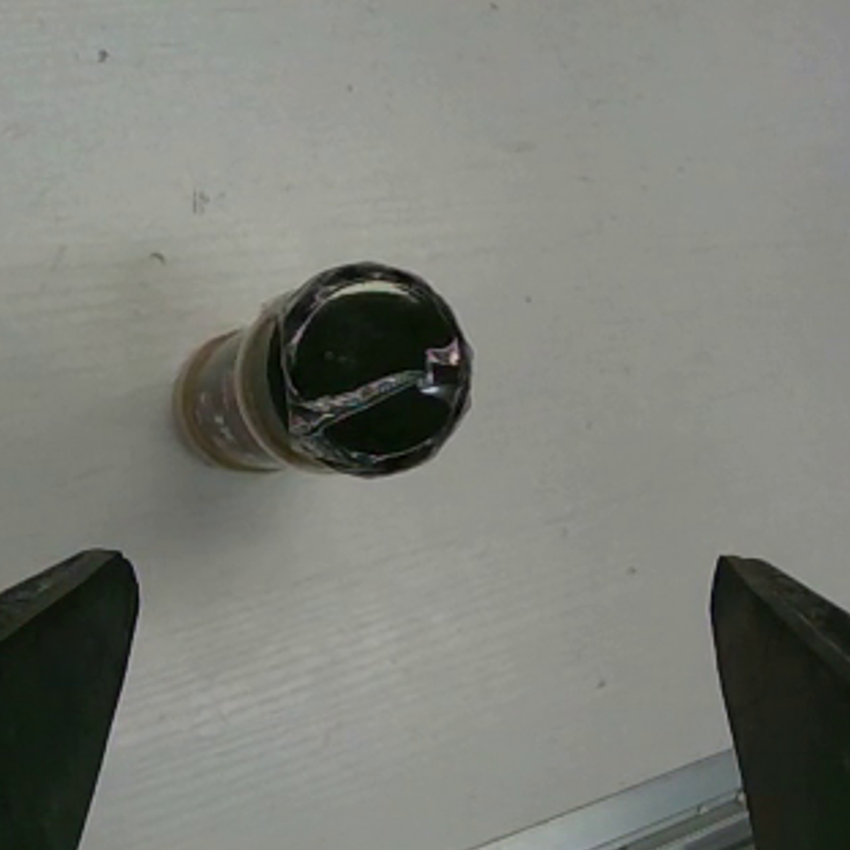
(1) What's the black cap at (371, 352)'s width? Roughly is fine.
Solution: 39 mm
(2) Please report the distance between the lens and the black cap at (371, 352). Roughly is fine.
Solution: 203 mm
